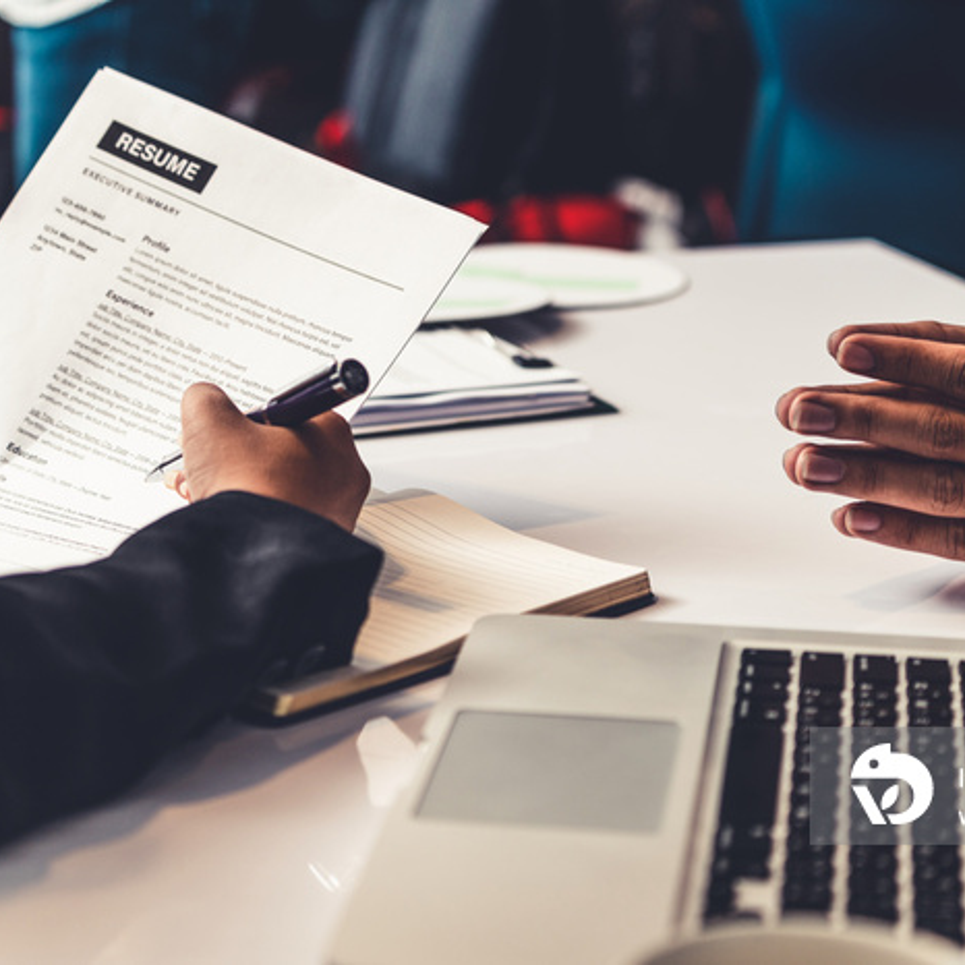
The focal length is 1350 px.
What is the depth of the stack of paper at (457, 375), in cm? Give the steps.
Edge pixels: (351, 419), (591, 392)
Actual span ≈ 17.6 cm
Span in pixels = √((591 - 351)² + (419 - 392)²) = 242 px
Distance = focal length × actual span / span in pixels = 1350 × 17.6 / 242 = 98.2 cm
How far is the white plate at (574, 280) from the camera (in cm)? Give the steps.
Edge pixels: (461, 268), (687, 286)
Actual span ≈ 23.3 cm
Span in pixels = √((687 - 461)² + (286 - 268)²) = 227 px
Distance = focal length × actual span / span in pixels = 1350 × 23.3 / 227 = 138.6 cm
